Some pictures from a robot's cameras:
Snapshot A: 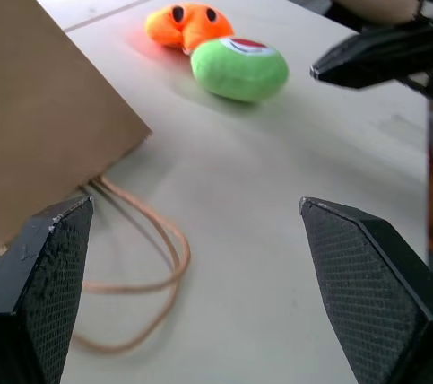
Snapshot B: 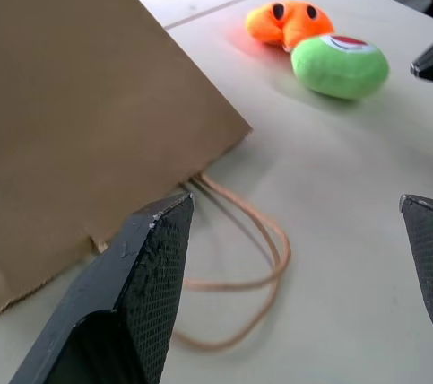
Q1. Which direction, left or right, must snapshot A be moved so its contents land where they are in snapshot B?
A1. Right

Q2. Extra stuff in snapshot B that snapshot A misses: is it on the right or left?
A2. Left

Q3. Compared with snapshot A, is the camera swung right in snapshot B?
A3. No

